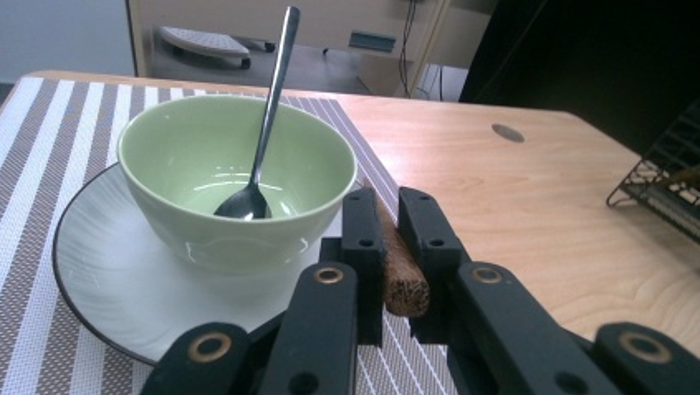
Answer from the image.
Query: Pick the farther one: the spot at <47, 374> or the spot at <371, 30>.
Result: The spot at <371, 30>
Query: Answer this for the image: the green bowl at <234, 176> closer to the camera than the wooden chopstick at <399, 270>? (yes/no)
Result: No
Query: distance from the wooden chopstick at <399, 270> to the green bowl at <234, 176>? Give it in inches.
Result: Roughly 7.3 in
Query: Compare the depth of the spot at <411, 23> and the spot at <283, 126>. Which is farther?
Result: The spot at <411, 23>
